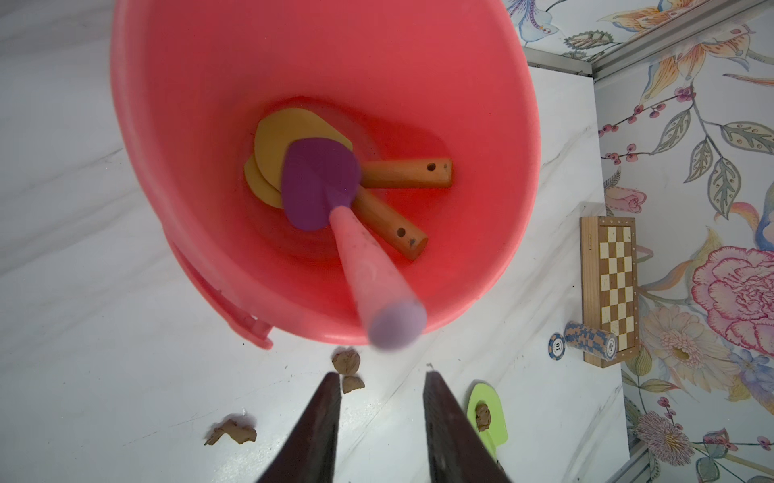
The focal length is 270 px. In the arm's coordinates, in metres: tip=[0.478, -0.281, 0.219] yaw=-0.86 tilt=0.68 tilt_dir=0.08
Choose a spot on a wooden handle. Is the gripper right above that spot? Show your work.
Wooden handle: at (399, 232)
Going straight down, the gripper lands at: (298, 300)
Offset right in the picture: about 0.045 m
Offset up in the picture: about 0.057 m
Picture right, in the arm's axes = (cos(yaw), sin(yaw)) = (cos(-0.86), sin(-0.86)) = (0.652, -0.758)
Picture up, in the arm's axes = (-sin(yaw), cos(yaw)) = (0.758, 0.652)
Move = offset right * picture right + offset up * picture up = 0.045 * (0.652, -0.758) + 0.057 * (0.758, 0.652) = (0.073, 0.003) m
Goal = tip + move = (0.478, -0.281) + (0.073, 0.003) = (0.551, -0.278) m
Length of the move = sqrt(0.073^2 + 0.003^2) = 0.073 m
Lined up (within 0.02 m)? 0.073 >= 0.02, so no
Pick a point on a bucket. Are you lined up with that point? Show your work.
Bucket: at (417, 66)
Going straight down, the gripper lands at: (298, 300)
Offset right in the picture: about 0.069 m
Offset up in the picture: about 0.180 m
Picture right, in the arm's axes = (cos(yaw), sin(yaw)) = (cos(-0.86), sin(-0.86)) = (0.652, -0.758)
Picture up, in the arm's axes = (-sin(yaw), cos(yaw)) = (0.758, 0.652)
Move = offset right * picture right + offset up * picture up = 0.069 * (0.652, -0.758) + 0.180 * (0.758, 0.652) = (0.181, 0.065) m
Goal = tip + move = (0.478, -0.281) + (0.181, 0.065) = (0.659, -0.216) m
Length of the move = sqrt(0.181^2 + 0.065^2) = 0.192 m
Lined up (within 0.02 m)? 0.192 >= 0.02, so no
